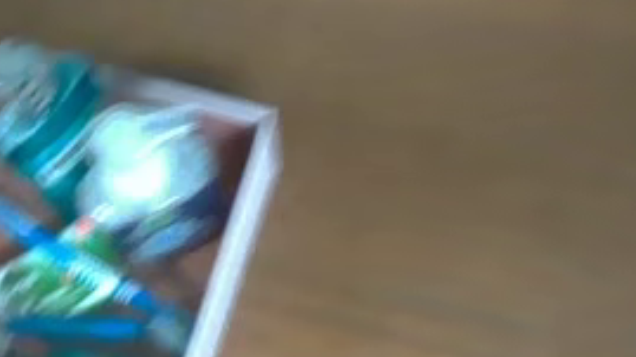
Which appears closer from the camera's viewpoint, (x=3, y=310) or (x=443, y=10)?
(x=3, y=310)

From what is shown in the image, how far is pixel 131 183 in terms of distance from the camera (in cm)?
42.3

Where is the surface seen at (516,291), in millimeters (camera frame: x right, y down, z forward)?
(127, 72, 523)

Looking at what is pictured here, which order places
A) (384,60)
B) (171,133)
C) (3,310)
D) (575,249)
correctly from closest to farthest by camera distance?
(171,133)
(3,310)
(575,249)
(384,60)

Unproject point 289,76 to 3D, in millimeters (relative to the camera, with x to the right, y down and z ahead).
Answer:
(-22, -77, 575)

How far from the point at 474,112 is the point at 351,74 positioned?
0.304 ft

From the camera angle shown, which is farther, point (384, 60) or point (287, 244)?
point (384, 60)

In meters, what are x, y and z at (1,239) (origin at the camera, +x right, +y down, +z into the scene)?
(-0.220, 0.043, 0.519)

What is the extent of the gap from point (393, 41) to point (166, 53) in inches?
6.86

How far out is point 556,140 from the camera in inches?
21.98

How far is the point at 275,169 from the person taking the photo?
1.796ft

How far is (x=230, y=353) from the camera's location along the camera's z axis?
509 mm

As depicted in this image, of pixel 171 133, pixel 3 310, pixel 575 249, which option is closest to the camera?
pixel 171 133

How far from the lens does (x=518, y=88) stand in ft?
1.875

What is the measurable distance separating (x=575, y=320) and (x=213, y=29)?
1.073ft

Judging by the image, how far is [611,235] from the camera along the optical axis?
536 millimetres

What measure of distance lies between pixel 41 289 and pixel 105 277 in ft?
0.142

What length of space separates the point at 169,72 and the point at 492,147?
244mm

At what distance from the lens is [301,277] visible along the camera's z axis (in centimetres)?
52.6

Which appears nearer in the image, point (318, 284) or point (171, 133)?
point (171, 133)

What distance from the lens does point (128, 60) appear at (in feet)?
1.903

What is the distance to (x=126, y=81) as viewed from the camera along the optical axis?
49.7 centimetres

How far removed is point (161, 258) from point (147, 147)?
138mm
